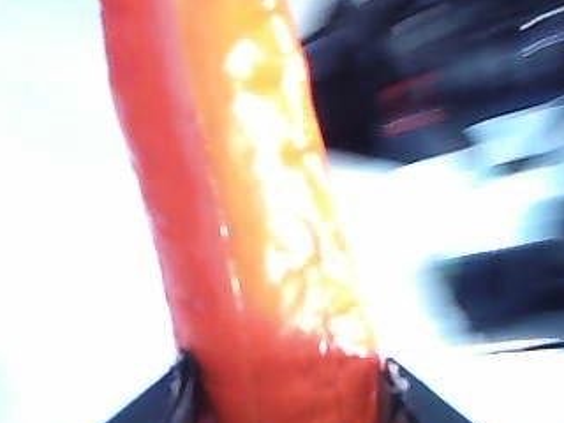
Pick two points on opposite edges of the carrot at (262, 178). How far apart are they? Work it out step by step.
True span ≈ 2.9 cm
Opposite edges: (147, 205), (326, 164)
Span in the image = √((326 - 147)² + (205 - 164)²) = 184 px
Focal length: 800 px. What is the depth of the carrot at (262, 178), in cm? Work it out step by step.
Distance from the camera = focal length · true span / span in the image = 800 · 2.9 / 184 = 12.6 cm
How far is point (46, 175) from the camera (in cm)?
32.3
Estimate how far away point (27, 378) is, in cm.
29.3
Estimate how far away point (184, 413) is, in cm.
11.8
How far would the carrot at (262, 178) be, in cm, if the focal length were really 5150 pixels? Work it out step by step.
Distance from the camera = focal length · true span / span in the image = 5150 · 2.9 / 184 = 81.2 cm
